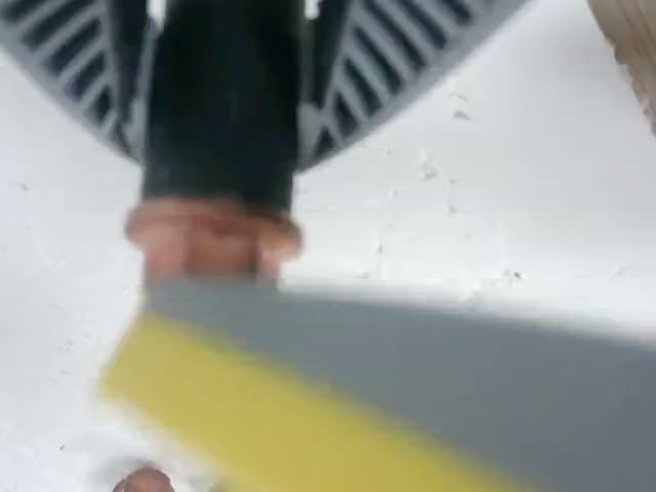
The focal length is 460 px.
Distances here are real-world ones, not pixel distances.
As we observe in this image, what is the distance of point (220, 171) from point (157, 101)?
25 millimetres

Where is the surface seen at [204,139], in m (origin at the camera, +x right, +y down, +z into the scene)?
(-0.027, -0.022, 0.106)

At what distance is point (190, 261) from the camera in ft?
0.33

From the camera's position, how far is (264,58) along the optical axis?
0.11m

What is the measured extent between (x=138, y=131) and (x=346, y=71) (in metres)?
0.05

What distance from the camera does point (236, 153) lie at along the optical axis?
10.6 cm

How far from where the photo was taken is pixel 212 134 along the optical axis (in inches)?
4.17

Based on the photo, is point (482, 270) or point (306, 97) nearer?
point (306, 97)

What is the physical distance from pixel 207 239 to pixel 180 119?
0.03 meters

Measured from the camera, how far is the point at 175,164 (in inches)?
4.16

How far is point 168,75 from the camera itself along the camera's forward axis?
4.37 inches

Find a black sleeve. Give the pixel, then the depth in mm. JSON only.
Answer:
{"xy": [221, 103], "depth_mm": 107}

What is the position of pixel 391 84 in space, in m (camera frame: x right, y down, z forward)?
(0.015, -0.034, 0.103)

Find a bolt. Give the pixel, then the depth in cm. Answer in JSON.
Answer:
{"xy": [211, 230], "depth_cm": 10.3}

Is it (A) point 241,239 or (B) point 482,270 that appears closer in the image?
(A) point 241,239

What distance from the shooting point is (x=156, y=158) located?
0.11 m

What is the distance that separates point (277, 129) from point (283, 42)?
2.3 cm

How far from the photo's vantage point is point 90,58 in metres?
0.10

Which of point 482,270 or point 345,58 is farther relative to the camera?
point 482,270
